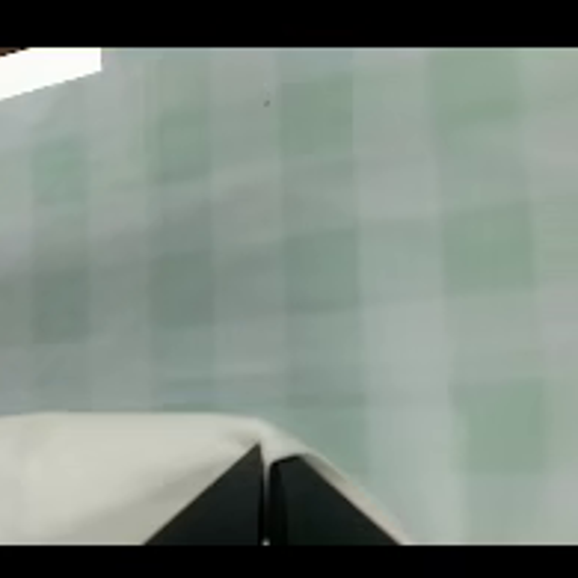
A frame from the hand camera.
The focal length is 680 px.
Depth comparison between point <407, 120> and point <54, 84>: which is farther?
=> point <54, 84>
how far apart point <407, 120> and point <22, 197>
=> about 227 mm
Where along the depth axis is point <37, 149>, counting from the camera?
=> about 403 mm
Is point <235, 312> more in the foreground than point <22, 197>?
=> yes
